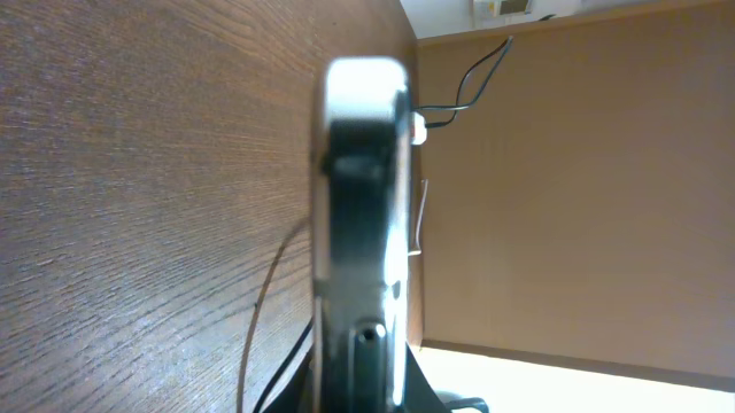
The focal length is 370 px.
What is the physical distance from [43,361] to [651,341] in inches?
43.81

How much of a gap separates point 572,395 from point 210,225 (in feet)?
3.573

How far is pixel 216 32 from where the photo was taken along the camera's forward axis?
0.210m

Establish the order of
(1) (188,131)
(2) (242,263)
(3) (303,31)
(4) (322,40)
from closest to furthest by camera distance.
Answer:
(1) (188,131) < (2) (242,263) < (3) (303,31) < (4) (322,40)

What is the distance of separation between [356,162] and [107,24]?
0.151 meters

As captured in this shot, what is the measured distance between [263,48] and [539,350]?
0.990m

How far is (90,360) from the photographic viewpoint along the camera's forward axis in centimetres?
13.7

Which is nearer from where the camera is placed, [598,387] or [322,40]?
[322,40]

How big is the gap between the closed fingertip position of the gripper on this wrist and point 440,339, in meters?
1.007

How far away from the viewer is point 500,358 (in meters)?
0.985

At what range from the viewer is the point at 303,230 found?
0.312 meters

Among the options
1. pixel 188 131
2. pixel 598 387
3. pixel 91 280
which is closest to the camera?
pixel 91 280

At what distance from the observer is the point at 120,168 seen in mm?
150

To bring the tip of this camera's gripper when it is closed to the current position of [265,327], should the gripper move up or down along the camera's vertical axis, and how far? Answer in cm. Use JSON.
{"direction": "down", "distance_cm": 4.8}

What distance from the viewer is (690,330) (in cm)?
84.6

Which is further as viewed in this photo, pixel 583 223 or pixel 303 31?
pixel 583 223

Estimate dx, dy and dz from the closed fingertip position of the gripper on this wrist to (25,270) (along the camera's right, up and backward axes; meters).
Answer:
(-0.109, 0.014, -0.023)

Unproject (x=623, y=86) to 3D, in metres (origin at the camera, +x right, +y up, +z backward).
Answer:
(0.583, 0.276, -0.844)

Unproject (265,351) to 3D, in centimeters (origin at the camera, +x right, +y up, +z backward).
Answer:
(-6.9, -9.8, -25.2)

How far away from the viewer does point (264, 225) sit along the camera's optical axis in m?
0.255

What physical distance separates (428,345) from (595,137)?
677 mm

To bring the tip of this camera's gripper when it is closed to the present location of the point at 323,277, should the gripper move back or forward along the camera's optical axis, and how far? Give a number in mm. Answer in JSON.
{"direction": "back", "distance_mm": 38}

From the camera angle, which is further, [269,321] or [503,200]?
[503,200]

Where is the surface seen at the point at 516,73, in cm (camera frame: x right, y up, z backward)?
(36.2, 32.7, -90.9)

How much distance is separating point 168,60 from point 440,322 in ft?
3.193

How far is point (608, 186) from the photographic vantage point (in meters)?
0.864

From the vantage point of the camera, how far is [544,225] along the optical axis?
2.989ft
